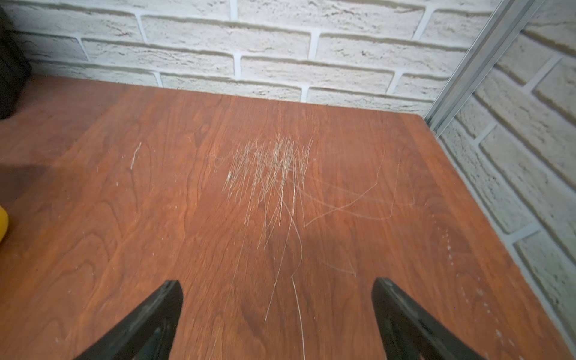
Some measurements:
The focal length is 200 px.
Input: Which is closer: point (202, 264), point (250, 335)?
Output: point (250, 335)
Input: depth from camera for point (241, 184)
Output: 0.261 metres
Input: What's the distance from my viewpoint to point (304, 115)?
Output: 0.368 metres
